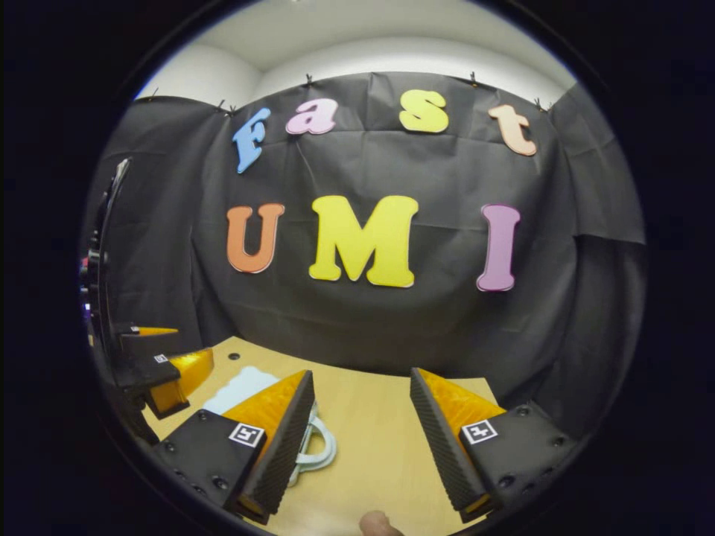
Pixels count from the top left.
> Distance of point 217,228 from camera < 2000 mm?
Yes
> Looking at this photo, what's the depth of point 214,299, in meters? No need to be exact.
1.06
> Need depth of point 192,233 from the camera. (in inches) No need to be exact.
43
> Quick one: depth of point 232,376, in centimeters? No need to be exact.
67
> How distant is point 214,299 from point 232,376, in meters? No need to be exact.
0.56
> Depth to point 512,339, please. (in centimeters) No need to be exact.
69
